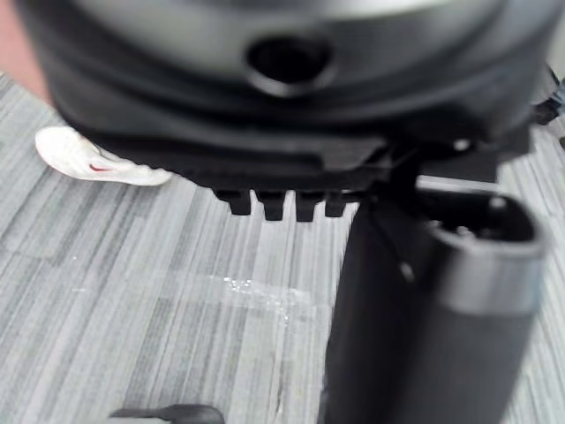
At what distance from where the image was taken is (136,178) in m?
0.605

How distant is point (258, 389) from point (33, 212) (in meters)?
0.593

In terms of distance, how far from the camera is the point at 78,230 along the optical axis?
55.4cm

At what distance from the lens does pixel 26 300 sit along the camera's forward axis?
1.614 feet

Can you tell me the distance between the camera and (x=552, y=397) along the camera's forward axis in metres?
0.699

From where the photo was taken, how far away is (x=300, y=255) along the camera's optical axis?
648mm

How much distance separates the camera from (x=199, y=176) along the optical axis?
70 millimetres

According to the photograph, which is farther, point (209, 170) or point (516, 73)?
point (209, 170)

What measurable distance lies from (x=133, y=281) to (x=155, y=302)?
6.4 centimetres

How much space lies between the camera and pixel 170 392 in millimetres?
494

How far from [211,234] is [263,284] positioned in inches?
6.64

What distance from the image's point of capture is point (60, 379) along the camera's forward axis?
465mm

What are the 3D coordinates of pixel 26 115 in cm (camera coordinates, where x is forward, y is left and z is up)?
(61.5, 63.7, 26.9)

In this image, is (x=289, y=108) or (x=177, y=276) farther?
(x=177, y=276)

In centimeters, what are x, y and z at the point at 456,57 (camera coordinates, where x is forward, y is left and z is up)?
(4.1, -2.5, 2.7)

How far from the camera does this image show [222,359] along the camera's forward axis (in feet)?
1.735

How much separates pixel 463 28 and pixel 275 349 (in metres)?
0.597

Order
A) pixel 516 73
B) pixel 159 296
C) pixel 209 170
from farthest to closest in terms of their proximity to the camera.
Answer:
1. pixel 159 296
2. pixel 209 170
3. pixel 516 73

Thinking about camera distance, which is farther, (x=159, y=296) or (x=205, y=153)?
(x=159, y=296)

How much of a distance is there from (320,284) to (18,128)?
2.607 feet

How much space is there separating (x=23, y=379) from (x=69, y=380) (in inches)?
3.00

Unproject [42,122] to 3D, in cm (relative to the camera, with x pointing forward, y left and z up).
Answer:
(61.7, 59.7, 25.1)

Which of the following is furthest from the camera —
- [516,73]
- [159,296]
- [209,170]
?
[159,296]
